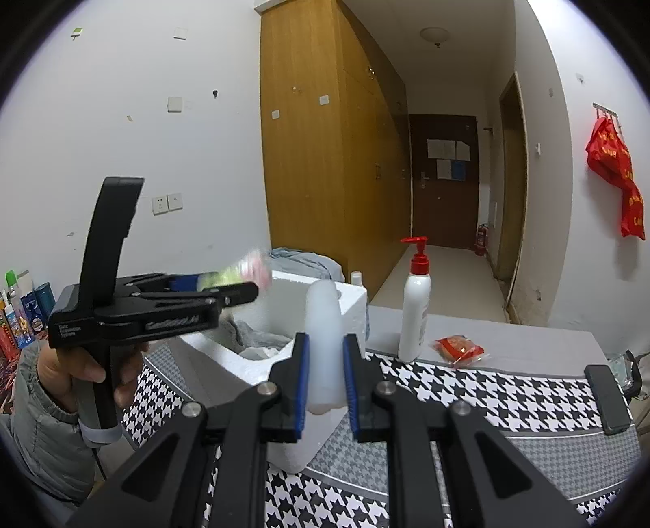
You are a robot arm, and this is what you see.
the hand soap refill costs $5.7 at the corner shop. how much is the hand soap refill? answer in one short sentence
the hand soap refill costs $5.7.
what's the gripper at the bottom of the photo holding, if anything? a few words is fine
a whitish rounded cylinder
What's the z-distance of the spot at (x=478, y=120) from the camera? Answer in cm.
That's 256.1 cm.
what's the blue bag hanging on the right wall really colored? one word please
red
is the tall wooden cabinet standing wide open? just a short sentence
no, its doors are closed.
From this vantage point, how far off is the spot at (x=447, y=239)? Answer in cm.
Around 349.2 cm.
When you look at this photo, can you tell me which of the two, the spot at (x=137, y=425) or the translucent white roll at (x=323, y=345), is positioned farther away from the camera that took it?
I'd go with the spot at (x=137, y=425).
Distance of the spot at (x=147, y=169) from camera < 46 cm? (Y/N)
N
